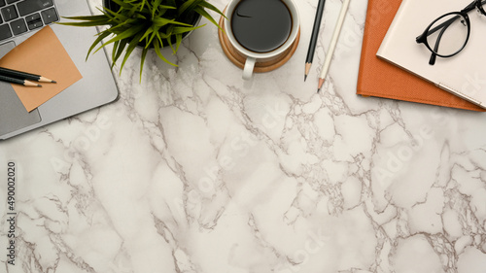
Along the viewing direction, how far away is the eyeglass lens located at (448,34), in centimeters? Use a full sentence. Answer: From where the picture was taken, the eyeglass lens located at (448,34) is about 56.0 cm away.
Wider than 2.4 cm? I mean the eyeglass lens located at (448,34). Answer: yes
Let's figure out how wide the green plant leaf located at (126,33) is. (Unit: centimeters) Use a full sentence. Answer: From the image, the width of the green plant leaf located at (126,33) is estimated at 0.7 cm.
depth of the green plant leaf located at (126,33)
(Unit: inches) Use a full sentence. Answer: In camera coordinates, the green plant leaf located at (126,33) has a depth of 18.7 in.
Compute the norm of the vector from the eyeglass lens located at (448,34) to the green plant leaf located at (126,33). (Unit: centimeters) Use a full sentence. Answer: The segment joining the eyeglass lens located at (448,34) and the green plant leaf located at (126,33) has a length of 36.2 cm.
